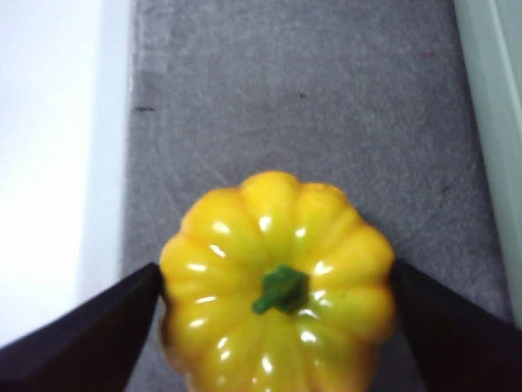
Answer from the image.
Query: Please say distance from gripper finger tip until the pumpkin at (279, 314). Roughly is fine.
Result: The distance from the fingertips to the pumpkin at (279, 314) is 2 cm.
